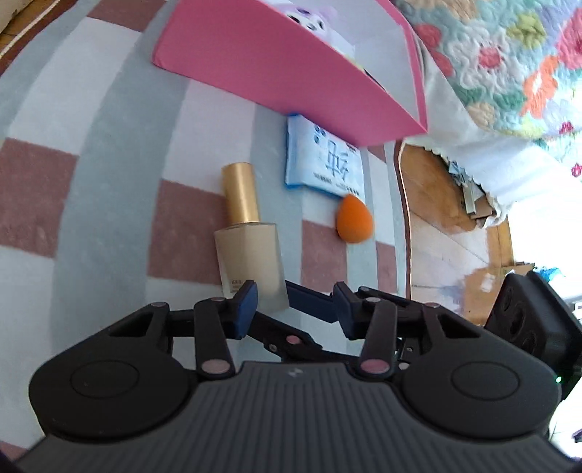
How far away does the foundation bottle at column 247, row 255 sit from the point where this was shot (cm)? 17.1 cm
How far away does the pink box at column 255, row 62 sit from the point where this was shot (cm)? 18.8 cm
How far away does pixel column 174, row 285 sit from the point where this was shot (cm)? 16.8 cm
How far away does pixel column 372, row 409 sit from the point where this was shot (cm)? 4.7 cm
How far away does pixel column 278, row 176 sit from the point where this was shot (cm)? 25.5 cm
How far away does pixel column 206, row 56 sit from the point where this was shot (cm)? 17.9 cm
